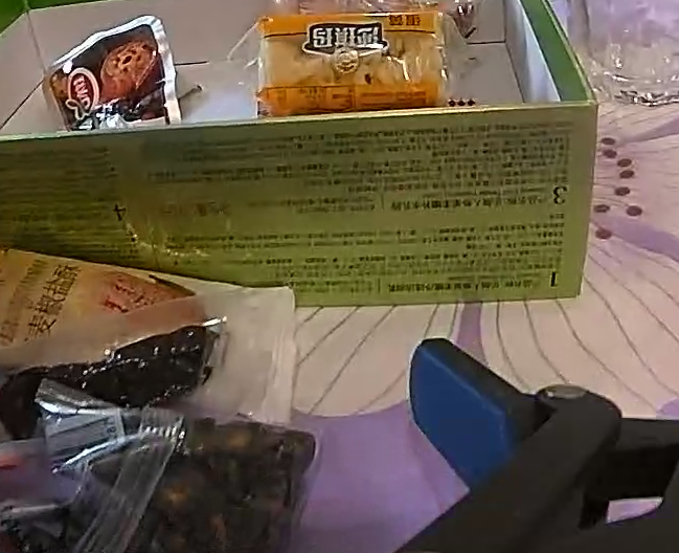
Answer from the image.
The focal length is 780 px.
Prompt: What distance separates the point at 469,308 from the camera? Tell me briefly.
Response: Approximately 24.1 centimeters.

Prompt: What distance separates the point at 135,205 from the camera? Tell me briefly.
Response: Approximately 23.0 centimeters.

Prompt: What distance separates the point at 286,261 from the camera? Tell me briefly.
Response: Approximately 23.8 centimeters.

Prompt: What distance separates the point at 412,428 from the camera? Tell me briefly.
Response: Approximately 20.8 centimeters.

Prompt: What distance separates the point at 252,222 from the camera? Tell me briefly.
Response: Approximately 23.0 centimeters.

